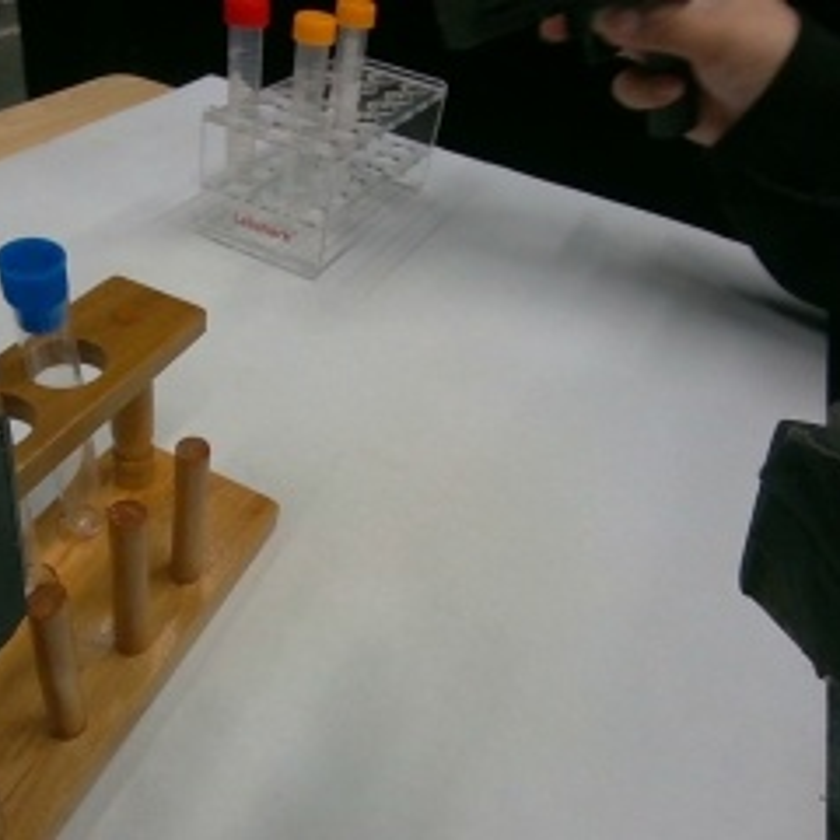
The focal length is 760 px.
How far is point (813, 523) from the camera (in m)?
0.078
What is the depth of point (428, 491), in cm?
31.0
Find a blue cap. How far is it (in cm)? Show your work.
Location: (29, 257)
Edges: (31, 239), (31, 330)
Size in the image = 330 - 239 = 91 px
Real size ≈ 2.2 cm
Depth = focal length × real size / size in the image = 760 × 2.2 / 91 = 18.4 cm
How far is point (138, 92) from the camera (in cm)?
65.4
